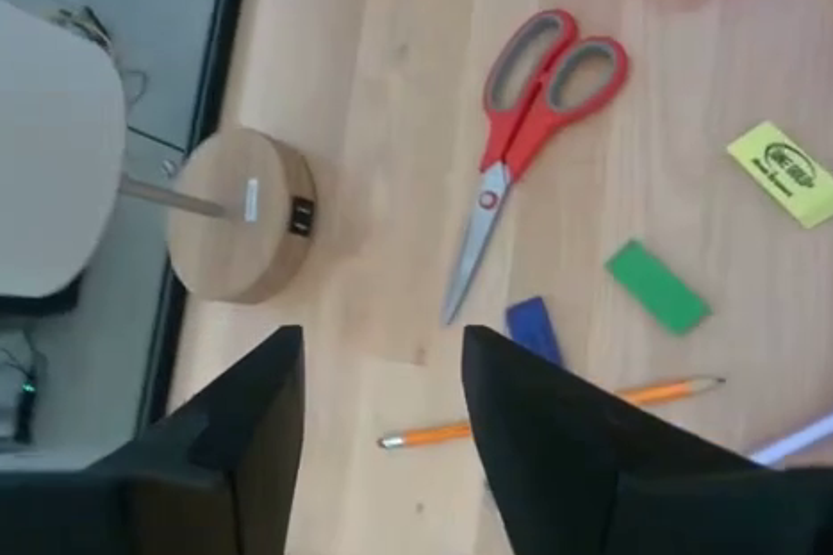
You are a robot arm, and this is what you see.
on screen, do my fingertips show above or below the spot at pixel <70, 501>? The fingertips appear above the spot at pixel <70, 501> in the 2D image.
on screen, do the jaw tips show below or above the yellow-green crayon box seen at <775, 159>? In the picture, the jaw tips are below the yellow-green crayon box seen at <775, 159>.
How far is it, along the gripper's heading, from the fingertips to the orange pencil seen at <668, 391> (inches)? Looks like 5.1 inches.
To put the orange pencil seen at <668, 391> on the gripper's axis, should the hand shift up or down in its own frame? It's down.
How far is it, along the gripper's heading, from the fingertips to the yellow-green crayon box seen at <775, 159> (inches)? Looks like 6.1 inches.
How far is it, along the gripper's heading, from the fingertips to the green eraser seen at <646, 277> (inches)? Looks like 6.4 inches.
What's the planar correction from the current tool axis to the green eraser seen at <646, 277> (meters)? Go 0.141 meters to the right and 0.050 meters down.
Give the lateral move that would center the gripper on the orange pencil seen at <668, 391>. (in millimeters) Probably 144 millimeters to the right.
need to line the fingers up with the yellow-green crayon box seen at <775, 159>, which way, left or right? Going by the photo, right.
